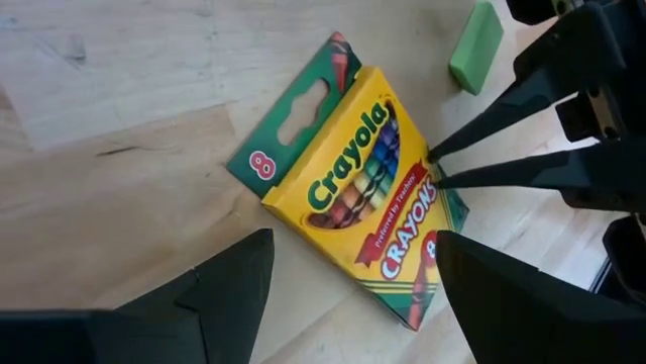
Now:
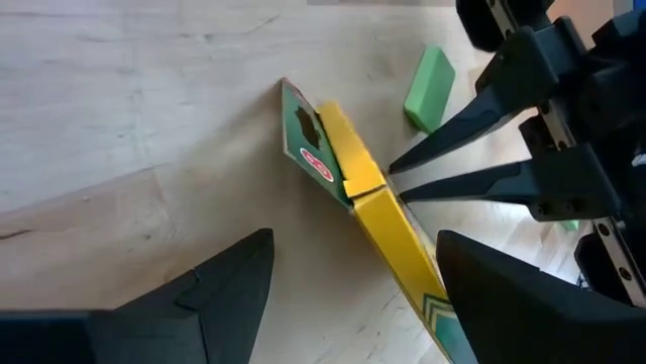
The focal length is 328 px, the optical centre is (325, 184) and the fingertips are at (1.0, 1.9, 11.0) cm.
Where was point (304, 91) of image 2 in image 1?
[355, 43]
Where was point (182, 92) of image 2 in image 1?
[250, 36]
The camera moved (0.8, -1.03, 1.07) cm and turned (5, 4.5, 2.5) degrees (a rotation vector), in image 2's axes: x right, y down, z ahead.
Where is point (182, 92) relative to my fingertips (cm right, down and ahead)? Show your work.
Same point in image 1: (250, 36)
Lens distortion: small
With the camera's turn undone = (250, 36) rotated by (-5, -4.5, -2.5) degrees = (220, 70)
Shift in x = 220 - 182 = 38 px
Pixels from centre = 220 - 325 = -105 px
Depth = (focal length × move right - pixels from centre × move ahead) / shift = (328 × 0.8 - (-105) × 1.07) / 38 = (262.4 - (-112.35)) / 38 = 374.75 / 38 = 9.9 cm
Right of the camera = (x - centre x) × depth / focal length = (182 - 325) × 9.9 / 328 = -4.3 cm
Down from the camera = (y - centre y) × depth / focal length = (92 - 184) × 9.9 / 328 = -2.8 cm
Offset = (right, down, depth) - fingertips = (-4.3, -2.8, 9.9) - (1.0, 1.9, 11.0) = (-5.3, -4.7, -1.1) cm
Would the fingertips close on that exact spot? no
